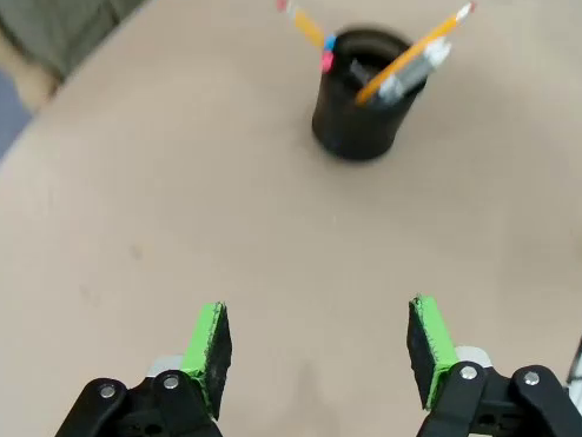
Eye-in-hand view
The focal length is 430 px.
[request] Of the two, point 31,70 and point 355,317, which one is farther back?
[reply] point 31,70
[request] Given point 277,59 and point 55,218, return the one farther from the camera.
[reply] point 277,59
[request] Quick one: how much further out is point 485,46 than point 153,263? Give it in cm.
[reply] 10.2
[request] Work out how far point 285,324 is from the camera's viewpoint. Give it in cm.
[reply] 33.3
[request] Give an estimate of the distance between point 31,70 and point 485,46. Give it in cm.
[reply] 66.2
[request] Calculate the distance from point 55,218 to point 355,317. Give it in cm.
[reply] 27.7
